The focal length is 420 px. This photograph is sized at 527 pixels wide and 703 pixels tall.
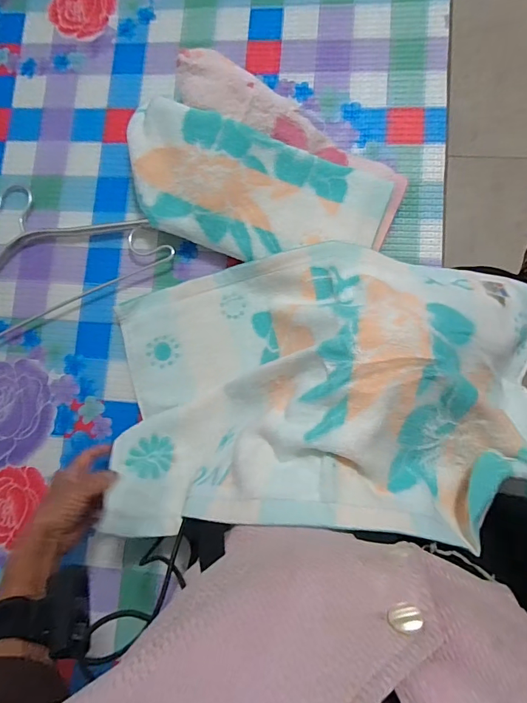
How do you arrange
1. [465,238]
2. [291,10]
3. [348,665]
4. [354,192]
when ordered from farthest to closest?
[465,238], [291,10], [354,192], [348,665]

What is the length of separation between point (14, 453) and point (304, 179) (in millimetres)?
548

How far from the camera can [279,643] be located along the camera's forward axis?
0.204 metres

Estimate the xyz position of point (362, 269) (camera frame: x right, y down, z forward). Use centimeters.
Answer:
(12.1, -10.1, 51.6)

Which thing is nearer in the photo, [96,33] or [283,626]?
[283,626]

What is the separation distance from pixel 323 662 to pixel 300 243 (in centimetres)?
45.2

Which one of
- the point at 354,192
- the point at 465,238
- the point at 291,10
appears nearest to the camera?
the point at 354,192

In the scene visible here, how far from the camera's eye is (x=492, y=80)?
46.55 inches

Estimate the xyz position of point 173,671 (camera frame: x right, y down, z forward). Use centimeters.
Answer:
(-3.9, 14.0, 18.4)

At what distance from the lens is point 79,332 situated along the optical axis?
61.0 cm

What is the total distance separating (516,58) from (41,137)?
122.5 centimetres

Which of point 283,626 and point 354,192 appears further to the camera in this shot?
point 354,192

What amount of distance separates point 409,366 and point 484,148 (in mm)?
1117

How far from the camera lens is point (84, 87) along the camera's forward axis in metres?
0.648

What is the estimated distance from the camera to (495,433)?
42.9cm

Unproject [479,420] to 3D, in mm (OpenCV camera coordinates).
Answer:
(223, 71, 434)

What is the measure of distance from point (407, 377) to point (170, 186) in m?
0.391

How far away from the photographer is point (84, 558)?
1.812 ft

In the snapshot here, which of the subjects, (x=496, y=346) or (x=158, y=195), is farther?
(x=158, y=195)

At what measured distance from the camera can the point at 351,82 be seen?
1.983 ft

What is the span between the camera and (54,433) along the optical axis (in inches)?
23.31

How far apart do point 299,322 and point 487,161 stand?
86.3 cm

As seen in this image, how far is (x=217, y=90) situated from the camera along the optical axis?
21.43 inches
